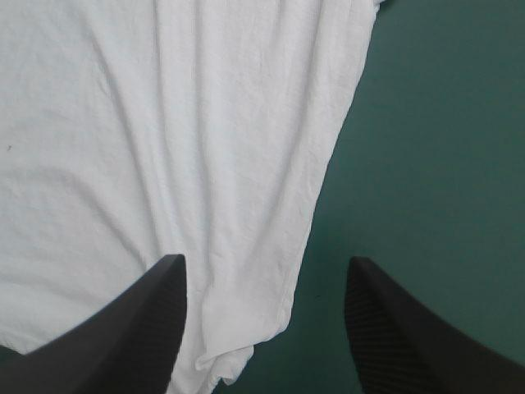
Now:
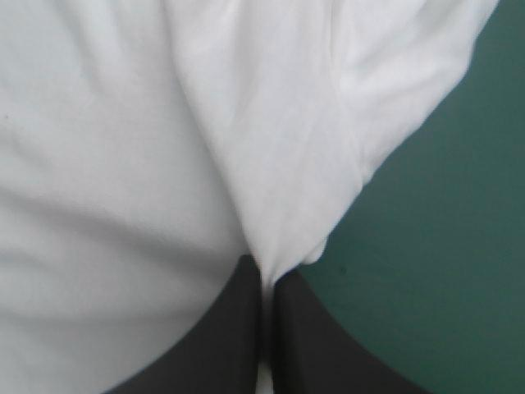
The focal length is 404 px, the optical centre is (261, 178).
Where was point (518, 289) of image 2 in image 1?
[499, 89]
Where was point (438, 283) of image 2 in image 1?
[441, 87]
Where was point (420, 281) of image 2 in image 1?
[428, 86]
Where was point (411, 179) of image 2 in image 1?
[419, 17]
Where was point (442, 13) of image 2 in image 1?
out of view
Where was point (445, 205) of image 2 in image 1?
[443, 33]
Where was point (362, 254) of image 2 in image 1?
[386, 69]
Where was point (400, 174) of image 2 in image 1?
[412, 14]
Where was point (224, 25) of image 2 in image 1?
out of view
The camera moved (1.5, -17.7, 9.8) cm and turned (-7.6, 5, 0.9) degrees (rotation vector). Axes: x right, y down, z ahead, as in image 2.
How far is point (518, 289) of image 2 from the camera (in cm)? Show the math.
In image 1: (499, 89)
Lens distortion: small
Corrected for the turn = (499, 89) rotated by (7.6, -5, -0.9) degrees = (460, 33)
Shift in y = 33 − 289 = -256 px
Pixels from centre = 33 − 178 = -145 px
Depth = (focal length × move down − pixels from centre × move ahead) / shift = (404 × (-17.7) − (-145) × 9.8) / (-256) = (-7150.8 − (-1421)) / (-256) = -5729.8 / (-256) = 22.4 cm
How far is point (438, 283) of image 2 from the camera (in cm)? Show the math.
In image 1: (441, 87)
Lens distortion: small
Corrected for the turn = (441, 87) rotated by (7.6, -5, -0.9) degrees = (404, 30)
Shift in y = 30 − 283 = -253 px
Pixels from centre = 30 − 178 = -148 px
Depth = (focal length × move down − pixels from centre × move ahead) / shift = (404 × (-17.7) − (-148) × 9.8) / (-253) = (-7150.8 − (-1450.4)) / (-253) = -5700.4 / (-253) = 22.5 cm
